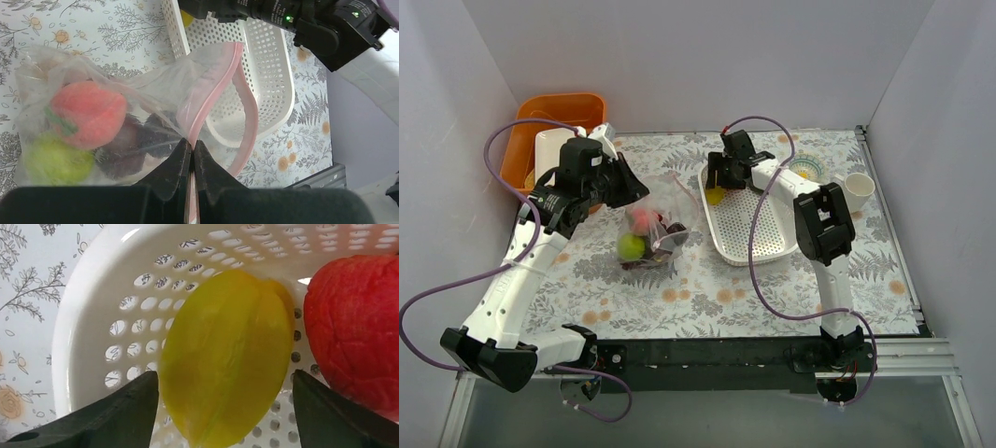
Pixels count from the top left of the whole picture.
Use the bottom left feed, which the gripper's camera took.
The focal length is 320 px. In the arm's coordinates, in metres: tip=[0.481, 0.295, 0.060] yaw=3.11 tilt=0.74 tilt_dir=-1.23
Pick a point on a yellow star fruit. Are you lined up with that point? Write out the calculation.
Yellow star fruit: pixel (224, 350)
Going straight down, the gripper lands at: (225, 378)
Gap right in the image ≈ 0.005 m
Gap up in the image ≈ 0.017 m
Image right, in the arm's axes = (cos(yaw), sin(yaw)) = (cos(3.11), sin(3.11)) = (-1.000, 0.032)
Image up, in the arm's axes = (-sin(yaw), cos(yaw)) = (-0.032, -1.000)
Move = gap right × image right + gap up × image up = 0.005 × (-1.000, 0.032) + 0.017 × (-0.032, -1.000) = (-0.006, -0.017) m
Target = tip + move = (0.481, 0.295) + (-0.006, -0.017) = (0.475, 0.278) m
Distance to move = √((-0.006)² + (-0.017)²) = 0.018 m
Lined up (within 0.02 m)? 0.018 < 0.02, so yes
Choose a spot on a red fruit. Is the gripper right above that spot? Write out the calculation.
Red fruit: pixel (396, 329)
Going straight down, the gripper lands at: (225, 378)
Gap right in the image ≈ 0.065 m
Gap up in the image ≈ 0.031 m
Image right, in the arm's axes = (cos(yaw), sin(yaw)) = (cos(3.11), sin(3.11)) = (-1.000, 0.032)
Image up, in the arm's axes = (-sin(yaw), cos(yaw)) = (-0.032, -1.000)
Move = gap right × image right + gap up × image up = 0.065 × (-1.000, 0.032) + 0.031 × (-0.032, -1.000) = (-0.066, -0.029) m
Target = tip + move = (0.481, 0.295) + (-0.066, -0.029) = (0.415, 0.266) m
Distance to move = √((-0.066)² + (-0.029)²) = 0.072 m
Lined up (within 0.02 m)? 0.072 ≥ 0.02, so no
